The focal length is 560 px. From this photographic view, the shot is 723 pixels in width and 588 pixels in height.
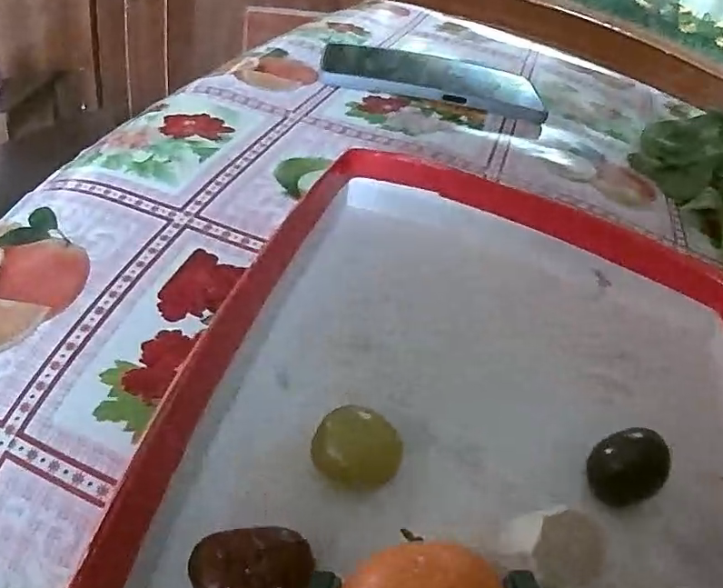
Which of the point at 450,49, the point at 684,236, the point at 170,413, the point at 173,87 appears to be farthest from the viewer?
the point at 173,87

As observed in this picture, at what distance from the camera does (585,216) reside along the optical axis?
0.234 metres

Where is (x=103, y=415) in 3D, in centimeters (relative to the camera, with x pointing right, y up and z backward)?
(-8.3, -3.4, -16.1)

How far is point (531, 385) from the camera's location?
19.2 cm

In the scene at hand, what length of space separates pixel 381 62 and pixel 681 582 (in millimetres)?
379

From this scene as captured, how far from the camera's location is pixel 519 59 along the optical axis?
0.487 m

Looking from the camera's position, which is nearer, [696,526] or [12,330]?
[696,526]

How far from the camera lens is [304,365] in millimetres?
186

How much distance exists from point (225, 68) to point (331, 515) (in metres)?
0.332

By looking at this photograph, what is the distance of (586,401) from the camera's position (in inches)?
7.49

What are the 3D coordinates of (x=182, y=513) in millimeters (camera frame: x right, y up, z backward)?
(-51, -58, -141)

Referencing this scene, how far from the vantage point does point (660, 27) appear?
101.0 cm

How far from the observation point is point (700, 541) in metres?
0.151

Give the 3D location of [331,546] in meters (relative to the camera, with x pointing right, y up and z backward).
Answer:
(-0.009, -0.067, -0.139)

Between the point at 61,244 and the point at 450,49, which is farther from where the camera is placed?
the point at 450,49

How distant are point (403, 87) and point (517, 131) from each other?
0.082 m

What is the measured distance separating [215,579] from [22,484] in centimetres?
7.4

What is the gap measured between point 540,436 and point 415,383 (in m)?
0.046

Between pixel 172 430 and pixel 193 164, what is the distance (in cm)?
16.8

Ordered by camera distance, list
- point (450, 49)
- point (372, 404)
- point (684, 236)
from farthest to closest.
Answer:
1. point (450, 49)
2. point (684, 236)
3. point (372, 404)

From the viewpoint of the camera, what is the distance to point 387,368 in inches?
7.44

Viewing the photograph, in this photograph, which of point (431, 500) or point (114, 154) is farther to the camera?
point (114, 154)

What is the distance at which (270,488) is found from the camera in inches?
5.93
